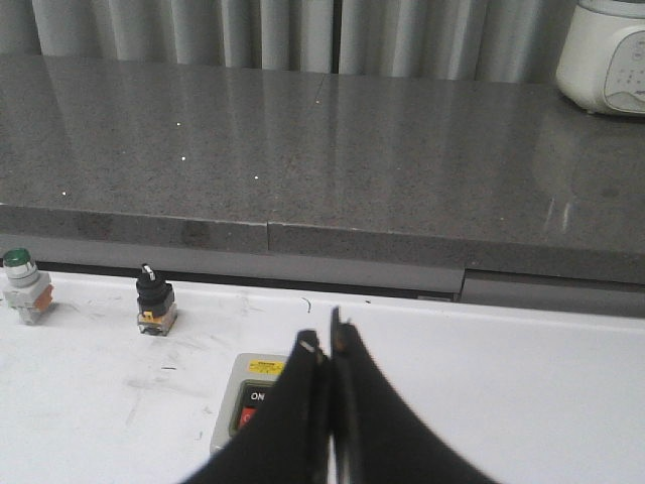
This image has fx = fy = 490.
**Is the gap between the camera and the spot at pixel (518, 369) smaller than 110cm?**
yes

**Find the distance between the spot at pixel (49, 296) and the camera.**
about 54.2cm

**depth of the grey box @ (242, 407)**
about 39.1cm

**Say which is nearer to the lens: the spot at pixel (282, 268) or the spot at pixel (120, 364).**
the spot at pixel (120, 364)

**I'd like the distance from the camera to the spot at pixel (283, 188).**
about 61.5cm

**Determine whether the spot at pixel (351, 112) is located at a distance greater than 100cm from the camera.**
no

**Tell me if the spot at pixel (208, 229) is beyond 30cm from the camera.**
yes

